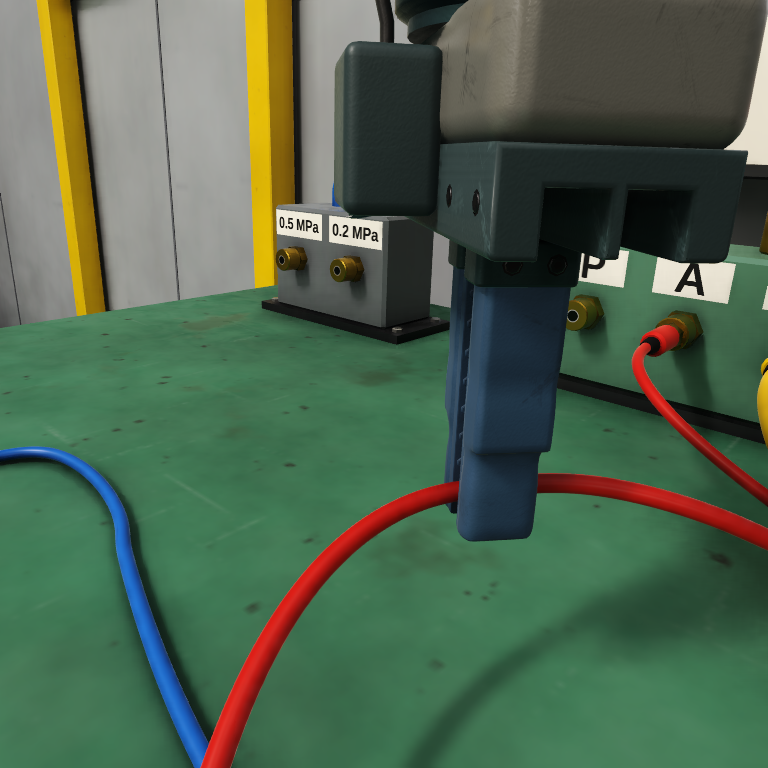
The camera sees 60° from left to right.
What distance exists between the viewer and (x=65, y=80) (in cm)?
140.2

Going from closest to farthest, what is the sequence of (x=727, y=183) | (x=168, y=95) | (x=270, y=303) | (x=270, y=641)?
(x=727, y=183), (x=270, y=641), (x=270, y=303), (x=168, y=95)

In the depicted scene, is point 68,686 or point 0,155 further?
point 0,155

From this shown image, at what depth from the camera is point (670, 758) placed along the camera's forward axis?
0.188 meters

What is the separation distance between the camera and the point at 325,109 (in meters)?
0.981

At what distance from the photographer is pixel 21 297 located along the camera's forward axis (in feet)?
6.445

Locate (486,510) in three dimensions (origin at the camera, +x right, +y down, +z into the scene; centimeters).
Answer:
(2.8, 3.5, 18.0)

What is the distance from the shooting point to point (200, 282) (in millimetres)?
1309

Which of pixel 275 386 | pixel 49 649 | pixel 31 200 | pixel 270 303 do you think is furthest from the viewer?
pixel 31 200

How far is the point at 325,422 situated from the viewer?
412mm

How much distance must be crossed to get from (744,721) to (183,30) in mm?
1291

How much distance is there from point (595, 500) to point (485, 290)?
0.204 m

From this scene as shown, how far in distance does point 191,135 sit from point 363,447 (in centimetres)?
103.3

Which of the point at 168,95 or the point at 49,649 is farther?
the point at 168,95

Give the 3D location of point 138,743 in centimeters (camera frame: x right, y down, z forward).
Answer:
(-7.0, 10.2, 18.7)

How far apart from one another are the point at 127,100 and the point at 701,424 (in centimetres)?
131.0

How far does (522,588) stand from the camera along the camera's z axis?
10.21 inches

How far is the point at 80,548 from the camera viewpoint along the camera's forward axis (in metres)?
0.276

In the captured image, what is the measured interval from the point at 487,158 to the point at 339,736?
0.538ft

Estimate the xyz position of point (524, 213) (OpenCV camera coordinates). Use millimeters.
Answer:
(24, -29, 113)

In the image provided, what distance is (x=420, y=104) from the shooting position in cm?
14.2

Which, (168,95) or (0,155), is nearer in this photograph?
(168,95)

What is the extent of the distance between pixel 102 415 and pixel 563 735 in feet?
1.074
